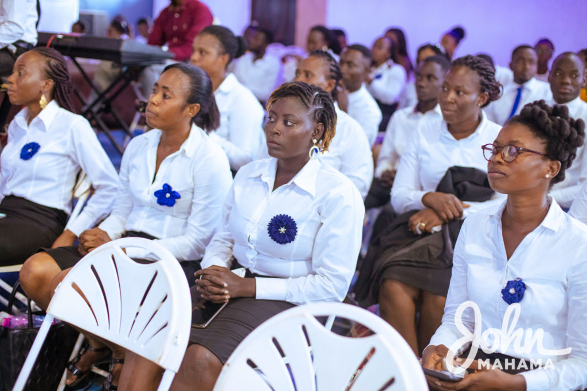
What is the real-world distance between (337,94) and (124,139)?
12.5ft

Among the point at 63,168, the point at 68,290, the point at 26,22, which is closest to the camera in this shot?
the point at 68,290

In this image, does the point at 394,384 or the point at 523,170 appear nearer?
the point at 394,384

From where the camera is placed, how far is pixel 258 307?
1789 mm

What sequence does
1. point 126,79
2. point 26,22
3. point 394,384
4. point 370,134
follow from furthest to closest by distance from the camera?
1. point 126,79
2. point 370,134
3. point 26,22
4. point 394,384

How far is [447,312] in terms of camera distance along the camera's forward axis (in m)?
1.84

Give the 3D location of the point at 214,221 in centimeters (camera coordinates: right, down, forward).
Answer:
(-36, 12, 240)

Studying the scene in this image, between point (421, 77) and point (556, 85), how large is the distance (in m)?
0.93

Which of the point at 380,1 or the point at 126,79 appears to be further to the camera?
the point at 380,1

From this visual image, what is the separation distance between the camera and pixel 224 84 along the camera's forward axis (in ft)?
11.5

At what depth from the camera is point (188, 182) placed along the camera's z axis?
7.77 ft

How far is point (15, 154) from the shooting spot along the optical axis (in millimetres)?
2635

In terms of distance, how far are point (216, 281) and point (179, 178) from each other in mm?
777

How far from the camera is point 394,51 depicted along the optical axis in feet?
19.7

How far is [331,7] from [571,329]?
24.7 ft

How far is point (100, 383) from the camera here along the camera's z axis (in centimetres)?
224

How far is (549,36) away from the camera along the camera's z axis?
6953mm

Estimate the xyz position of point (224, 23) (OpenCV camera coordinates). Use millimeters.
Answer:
(-1226, -3053, 9359)

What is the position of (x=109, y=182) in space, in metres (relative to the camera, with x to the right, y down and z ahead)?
(-0.93, -0.07, 2.65)

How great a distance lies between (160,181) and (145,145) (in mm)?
248

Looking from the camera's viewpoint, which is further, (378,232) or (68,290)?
(378,232)

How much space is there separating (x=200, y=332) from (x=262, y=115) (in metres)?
2.10

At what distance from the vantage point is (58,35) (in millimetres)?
4109
